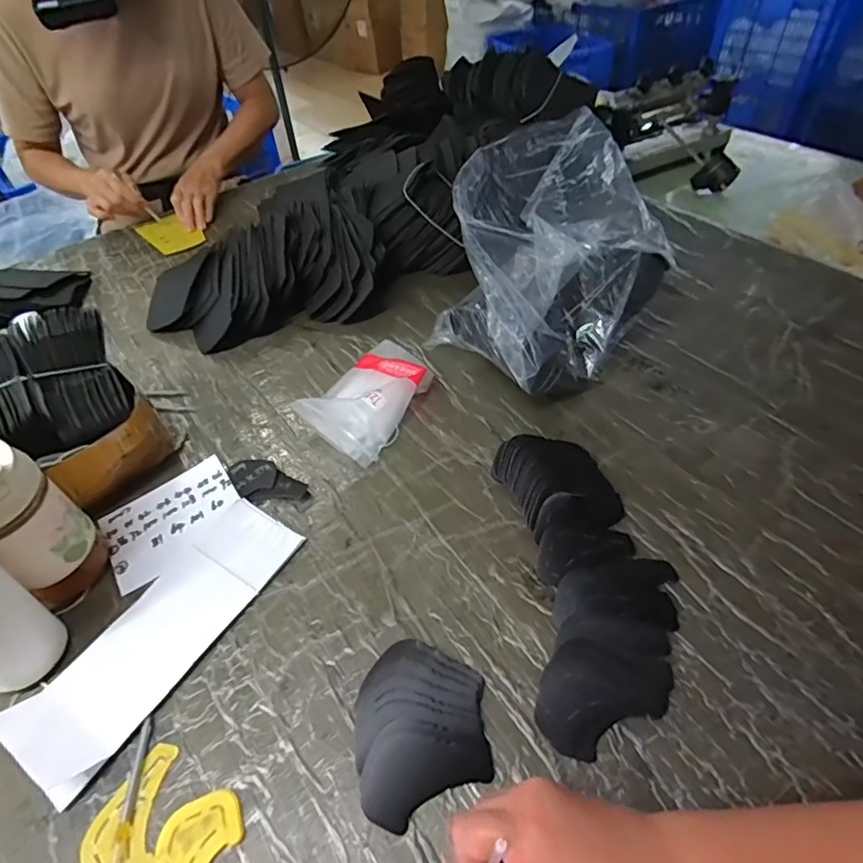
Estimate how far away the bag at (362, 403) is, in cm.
62.9
